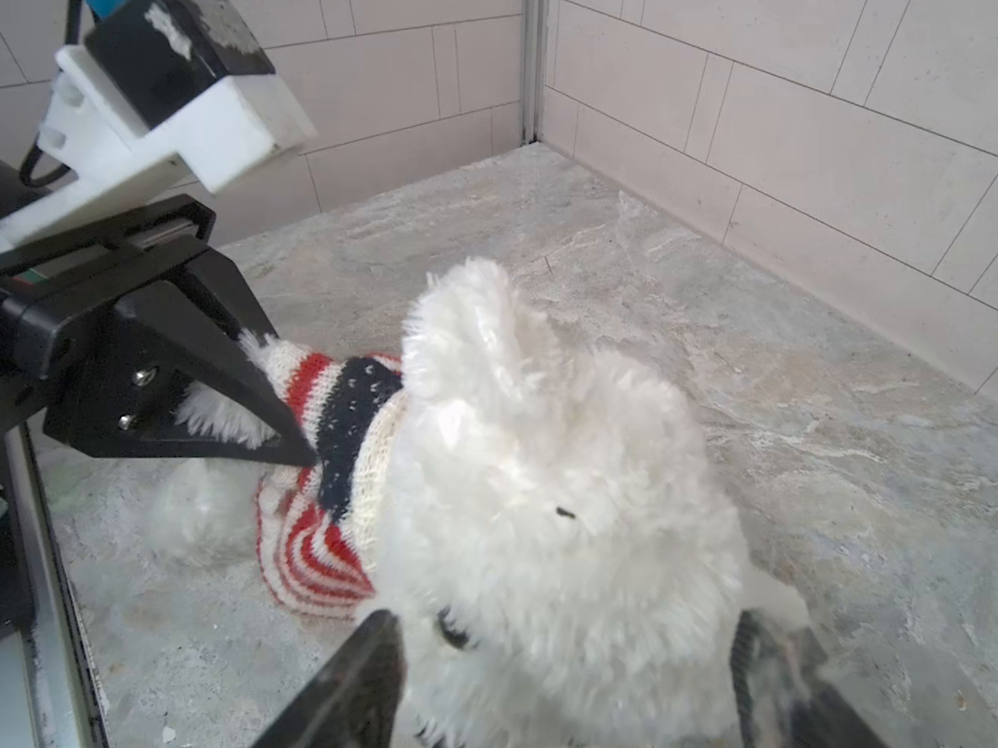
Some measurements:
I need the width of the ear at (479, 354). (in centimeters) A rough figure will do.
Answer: about 4cm
